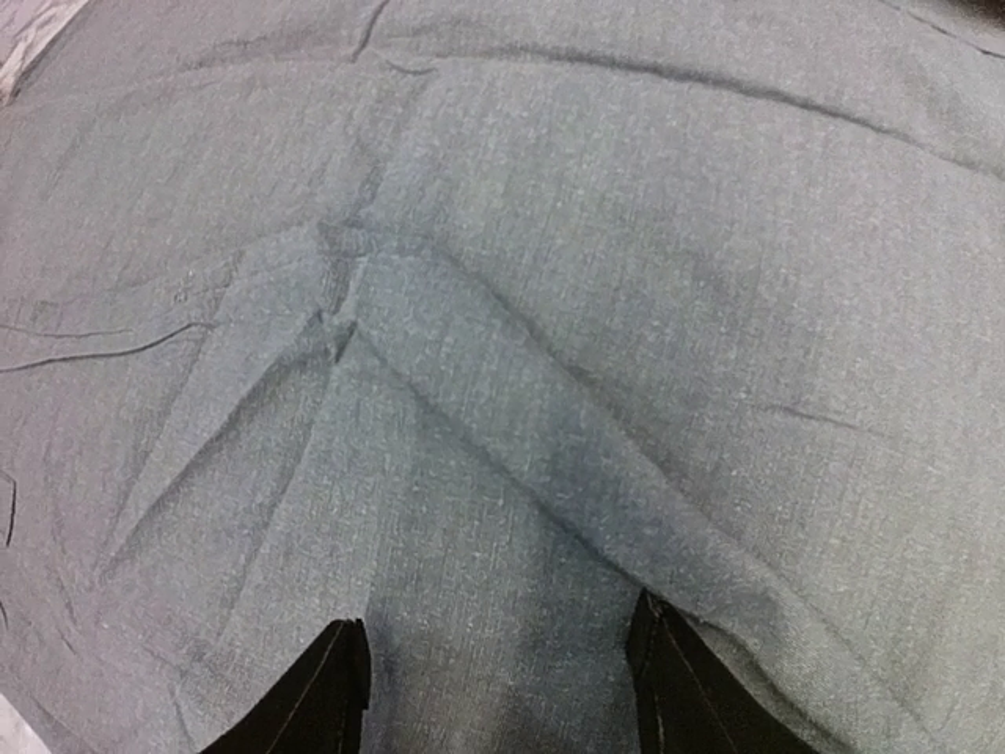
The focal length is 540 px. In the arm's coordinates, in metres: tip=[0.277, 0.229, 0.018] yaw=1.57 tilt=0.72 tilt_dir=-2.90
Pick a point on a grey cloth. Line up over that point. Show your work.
Grey cloth: pixel (451, 322)
Spot straight below the gripper: (501, 640)
Error right in the image ≈ -0.010 m
Error up in the image ≈ 0.067 m
Image right, in the arm's axes = (cos(yaw), sin(yaw)) = (cos(1.57), sin(1.57)) = (0.001, 1.000)
Image up, in the arm's axes = (-sin(yaw), cos(yaw)) = (-1.000, 0.001)
Move = error right × image right + error up × image up = -0.010 × (0.001, 1.000) + 0.067 × (-1.000, 0.001) = (-0.067, -0.010) m
New position = tip + move = (0.277, 0.229) + (-0.067, -0.010) = (0.210, 0.219) m
Distance to move = √((-0.067)² + (-0.010)²) = 0.068 m
Lined up already (within 0.02 m)? 0.068 ≥ 0.02, so no
